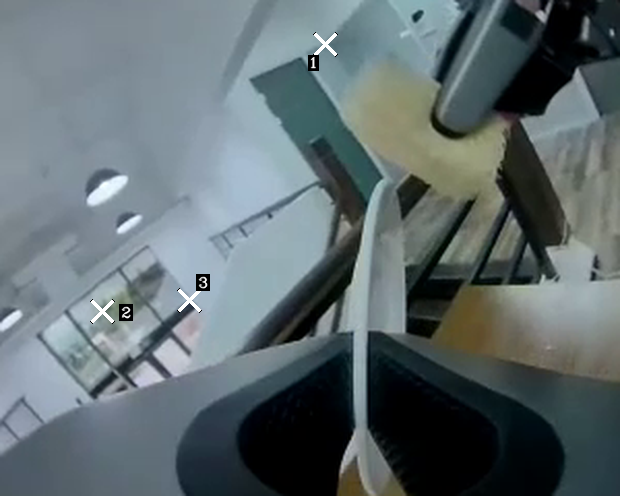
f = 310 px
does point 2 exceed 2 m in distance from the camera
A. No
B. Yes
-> B. Yes
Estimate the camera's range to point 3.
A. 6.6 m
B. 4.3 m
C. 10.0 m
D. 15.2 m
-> A. 6.6 m
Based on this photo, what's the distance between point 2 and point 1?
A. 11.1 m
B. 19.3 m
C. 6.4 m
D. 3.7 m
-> C. 6.4 m
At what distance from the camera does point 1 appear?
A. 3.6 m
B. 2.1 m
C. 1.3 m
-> A. 3.6 m
